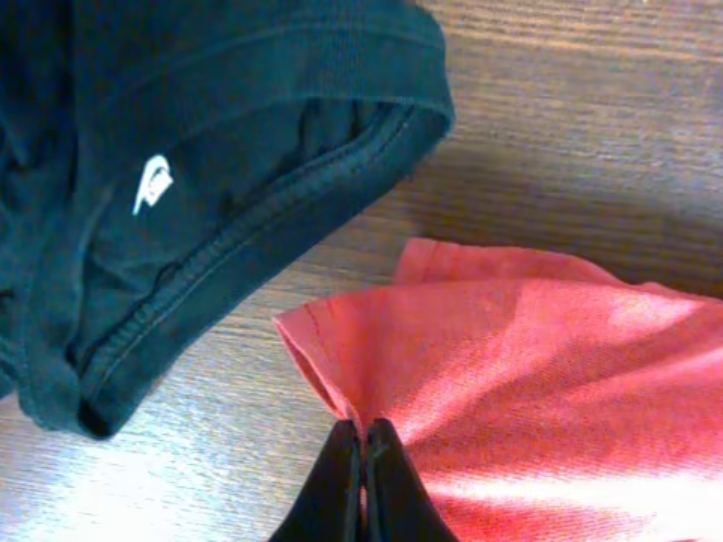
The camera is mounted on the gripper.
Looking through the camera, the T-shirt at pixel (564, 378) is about 14 cm away.
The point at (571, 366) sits 14 cm from the camera.
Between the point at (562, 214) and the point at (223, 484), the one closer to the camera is the point at (562, 214).
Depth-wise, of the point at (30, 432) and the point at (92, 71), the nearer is the point at (92, 71).
